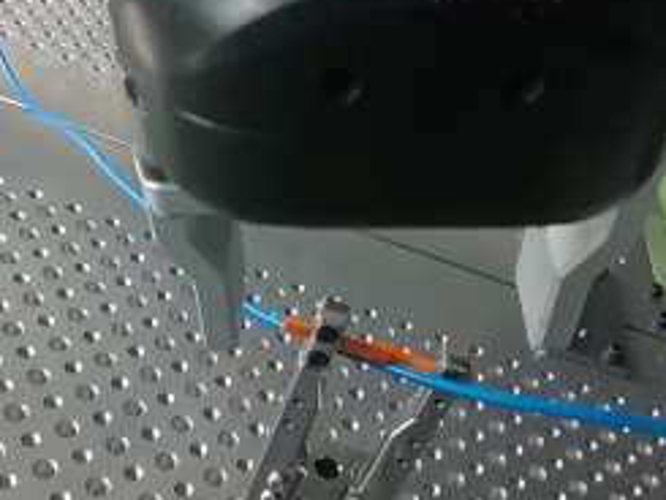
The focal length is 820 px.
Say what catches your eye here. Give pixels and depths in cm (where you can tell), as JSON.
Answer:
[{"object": "metal fork clip", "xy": [289, 444], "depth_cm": 17.7}, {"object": "blue cable", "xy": [610, 417]}, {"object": "orange sleeve", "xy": [365, 346], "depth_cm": 16.2}]

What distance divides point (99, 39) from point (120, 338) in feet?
0.90

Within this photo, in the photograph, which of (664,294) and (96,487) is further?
(664,294)

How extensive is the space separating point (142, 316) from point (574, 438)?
0.22 metres

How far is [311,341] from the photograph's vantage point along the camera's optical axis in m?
0.16

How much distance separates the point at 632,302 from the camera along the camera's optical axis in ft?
1.68

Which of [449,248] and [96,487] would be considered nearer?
[96,487]

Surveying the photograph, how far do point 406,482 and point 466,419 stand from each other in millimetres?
54

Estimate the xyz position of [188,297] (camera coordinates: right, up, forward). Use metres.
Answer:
(-0.069, -0.023, 0.393)

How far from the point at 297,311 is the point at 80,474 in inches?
5.58

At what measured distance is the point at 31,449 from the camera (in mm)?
303

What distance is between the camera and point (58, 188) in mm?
424

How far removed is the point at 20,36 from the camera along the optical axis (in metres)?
0.53

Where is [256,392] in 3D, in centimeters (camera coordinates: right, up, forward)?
(-3.3, -6.3, 36.0)

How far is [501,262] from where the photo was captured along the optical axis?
1.651ft

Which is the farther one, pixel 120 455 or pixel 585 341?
pixel 585 341

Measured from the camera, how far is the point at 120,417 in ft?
1.07

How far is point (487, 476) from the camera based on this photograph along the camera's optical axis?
365 millimetres
